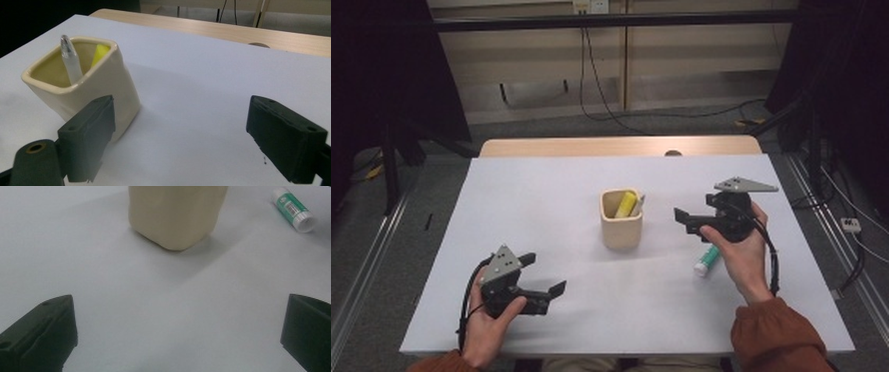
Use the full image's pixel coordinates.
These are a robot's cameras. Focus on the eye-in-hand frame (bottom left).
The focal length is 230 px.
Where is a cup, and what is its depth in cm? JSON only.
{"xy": [178, 199], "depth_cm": 19.6}
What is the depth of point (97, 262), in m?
0.219
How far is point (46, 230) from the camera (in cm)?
24.6
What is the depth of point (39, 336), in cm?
6.7
